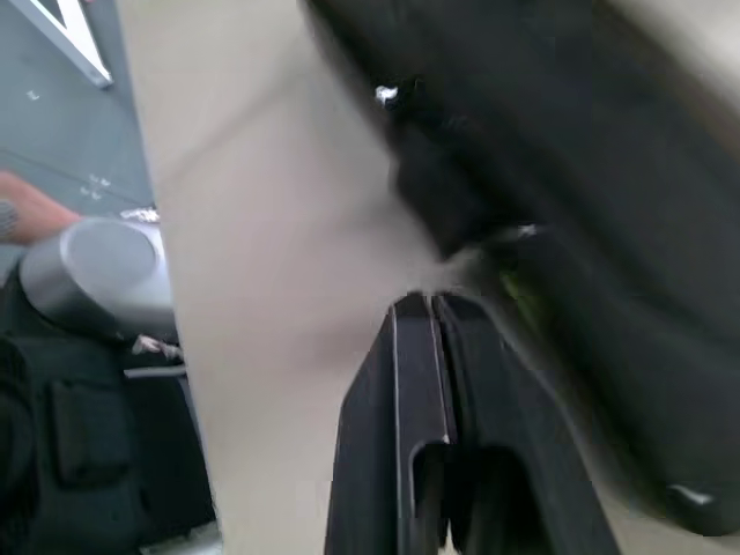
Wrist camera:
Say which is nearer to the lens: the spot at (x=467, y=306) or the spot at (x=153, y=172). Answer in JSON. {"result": "spot at (x=467, y=306)"}
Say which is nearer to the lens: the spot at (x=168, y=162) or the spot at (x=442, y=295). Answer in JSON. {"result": "spot at (x=442, y=295)"}
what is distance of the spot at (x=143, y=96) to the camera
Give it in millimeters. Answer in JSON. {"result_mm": 189}
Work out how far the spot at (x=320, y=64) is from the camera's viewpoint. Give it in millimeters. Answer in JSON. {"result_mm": 175}
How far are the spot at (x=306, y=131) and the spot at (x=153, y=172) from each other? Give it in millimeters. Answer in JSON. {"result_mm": 62}
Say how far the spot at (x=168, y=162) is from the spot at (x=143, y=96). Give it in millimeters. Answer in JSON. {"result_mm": 39}
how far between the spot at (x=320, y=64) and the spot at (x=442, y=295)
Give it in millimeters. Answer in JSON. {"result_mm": 128}
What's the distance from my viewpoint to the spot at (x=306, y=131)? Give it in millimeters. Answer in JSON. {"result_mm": 165}
